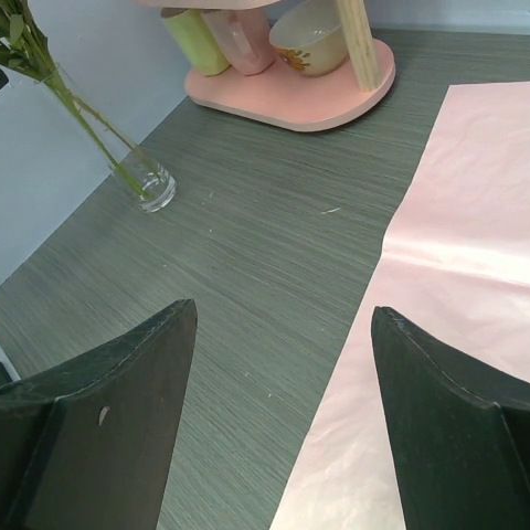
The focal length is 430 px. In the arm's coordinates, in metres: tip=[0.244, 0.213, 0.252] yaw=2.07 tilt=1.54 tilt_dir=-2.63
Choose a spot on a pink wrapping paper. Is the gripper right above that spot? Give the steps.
Pink wrapping paper: pixel (512, 253)
Going straight down, the gripper lands at: (403, 468)
Error right in the picture ≈ 0.123 m
Error up in the picture ≈ 0.162 m
Picture right, in the arm's axes = (cos(yaw), sin(yaw)) = (cos(2.07), sin(2.07)) = (-0.479, 0.878)
Picture up, in the arm's axes = (-sin(yaw), cos(yaw)) = (-0.878, -0.479)
Move = error right * picture right + error up * picture up = 0.123 * (-0.479, 0.878) + 0.162 * (-0.878, -0.479) = (-0.201, 0.030) m
Target = tip + move = (0.244, 0.213) + (-0.201, 0.030) = (0.043, 0.243) m
Distance to move = sqrt((-0.201)^2 + 0.030^2) = 0.203 m
Lined up (within 0.02 m)? 0.203 >= 0.02, so no
